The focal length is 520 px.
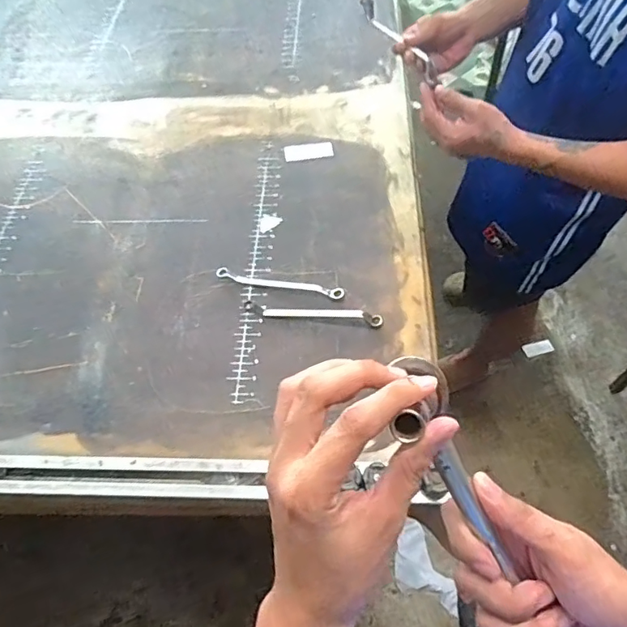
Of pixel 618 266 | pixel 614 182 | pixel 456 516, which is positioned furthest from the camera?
pixel 618 266

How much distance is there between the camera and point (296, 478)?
254 millimetres

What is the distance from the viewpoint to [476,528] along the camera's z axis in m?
0.306

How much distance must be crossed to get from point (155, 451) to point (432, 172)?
5.365 ft

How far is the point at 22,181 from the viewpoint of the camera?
3.264ft

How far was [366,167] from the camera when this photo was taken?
1.004m

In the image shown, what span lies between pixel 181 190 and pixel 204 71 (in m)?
0.378

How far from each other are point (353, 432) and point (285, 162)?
84.4 centimetres

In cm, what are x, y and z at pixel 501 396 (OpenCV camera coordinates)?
(55.2, 24.4, 153.7)

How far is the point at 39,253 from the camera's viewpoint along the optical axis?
90.1 centimetres

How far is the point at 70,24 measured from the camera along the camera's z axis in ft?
4.278

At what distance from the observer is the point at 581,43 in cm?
68.4

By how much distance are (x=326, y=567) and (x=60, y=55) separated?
135.8 cm

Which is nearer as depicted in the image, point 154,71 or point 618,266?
point 154,71

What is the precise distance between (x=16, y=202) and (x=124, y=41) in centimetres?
54.3

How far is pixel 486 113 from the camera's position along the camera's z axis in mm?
671

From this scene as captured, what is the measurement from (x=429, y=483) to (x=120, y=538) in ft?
3.326

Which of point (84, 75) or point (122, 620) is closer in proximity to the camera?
point (84, 75)

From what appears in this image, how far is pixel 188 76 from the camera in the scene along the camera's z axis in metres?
1.174

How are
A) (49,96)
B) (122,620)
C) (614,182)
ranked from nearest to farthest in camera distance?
(614,182), (49,96), (122,620)

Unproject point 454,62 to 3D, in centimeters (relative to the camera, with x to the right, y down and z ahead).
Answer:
(21.1, -37.6, 78.4)

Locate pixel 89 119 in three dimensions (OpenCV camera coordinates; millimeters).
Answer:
(-474, -410, 1105)

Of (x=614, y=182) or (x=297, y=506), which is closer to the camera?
(x=297, y=506)
